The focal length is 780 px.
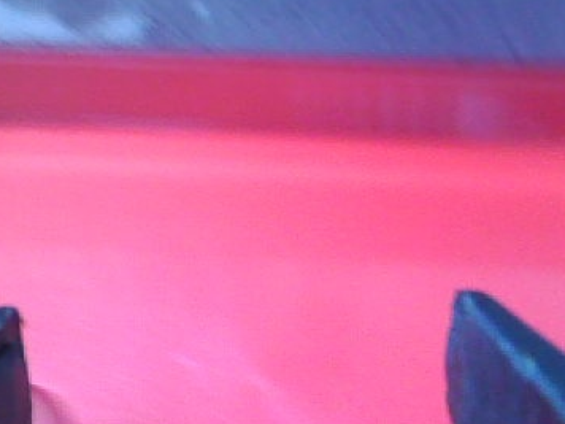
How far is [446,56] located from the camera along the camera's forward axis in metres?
0.28

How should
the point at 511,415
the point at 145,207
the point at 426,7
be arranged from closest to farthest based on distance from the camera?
the point at 511,415
the point at 426,7
the point at 145,207

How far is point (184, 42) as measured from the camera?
0.901 feet

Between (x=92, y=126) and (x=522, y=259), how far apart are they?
0.586 ft

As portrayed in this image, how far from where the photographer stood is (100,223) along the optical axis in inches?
11.90

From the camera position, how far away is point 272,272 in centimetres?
29.5

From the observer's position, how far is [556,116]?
0.31 metres

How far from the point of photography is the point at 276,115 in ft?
1.03

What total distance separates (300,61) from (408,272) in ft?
0.29

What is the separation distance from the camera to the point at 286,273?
0.29 metres

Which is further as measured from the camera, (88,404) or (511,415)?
(88,404)

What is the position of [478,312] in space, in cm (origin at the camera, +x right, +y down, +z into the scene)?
(2.7, 1.3, 11.1)

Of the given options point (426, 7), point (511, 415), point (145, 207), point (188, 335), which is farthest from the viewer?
point (145, 207)

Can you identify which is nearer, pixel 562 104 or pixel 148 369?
pixel 148 369

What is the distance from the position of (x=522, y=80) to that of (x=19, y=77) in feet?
0.64

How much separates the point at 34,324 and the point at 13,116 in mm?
94

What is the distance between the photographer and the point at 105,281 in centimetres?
28.9

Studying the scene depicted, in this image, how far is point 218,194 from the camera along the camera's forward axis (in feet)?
1.02

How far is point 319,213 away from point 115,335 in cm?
9.1

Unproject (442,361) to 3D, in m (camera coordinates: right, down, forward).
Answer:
(0.055, 0.051, 0.280)

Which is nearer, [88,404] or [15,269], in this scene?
[88,404]

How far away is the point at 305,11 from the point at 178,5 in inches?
1.70

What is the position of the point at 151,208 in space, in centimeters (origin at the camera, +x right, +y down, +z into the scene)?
(-5.2, -0.1, 30.6)
